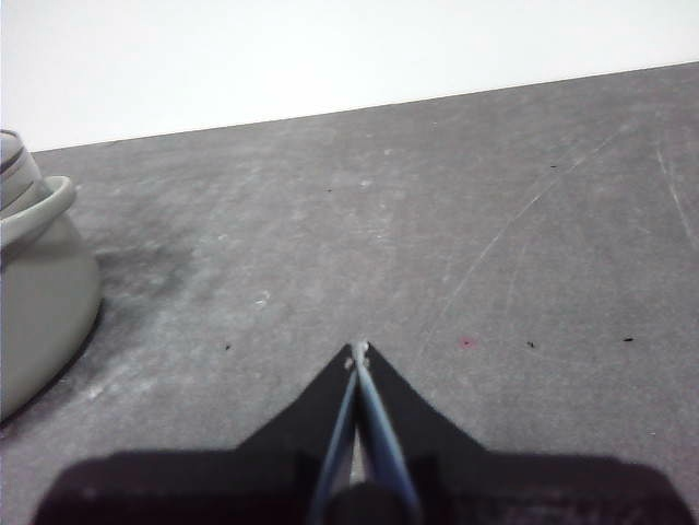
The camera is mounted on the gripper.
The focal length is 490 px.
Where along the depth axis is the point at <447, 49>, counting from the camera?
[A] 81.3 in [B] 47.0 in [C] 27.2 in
C
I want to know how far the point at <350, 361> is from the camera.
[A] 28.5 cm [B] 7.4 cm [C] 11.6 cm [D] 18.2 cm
C
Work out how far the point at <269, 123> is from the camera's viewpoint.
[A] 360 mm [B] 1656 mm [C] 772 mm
C
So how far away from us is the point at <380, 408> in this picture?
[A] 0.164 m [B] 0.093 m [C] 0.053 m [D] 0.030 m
B
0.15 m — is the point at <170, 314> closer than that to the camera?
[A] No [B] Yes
A
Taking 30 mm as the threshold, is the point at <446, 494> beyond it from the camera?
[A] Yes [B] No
A
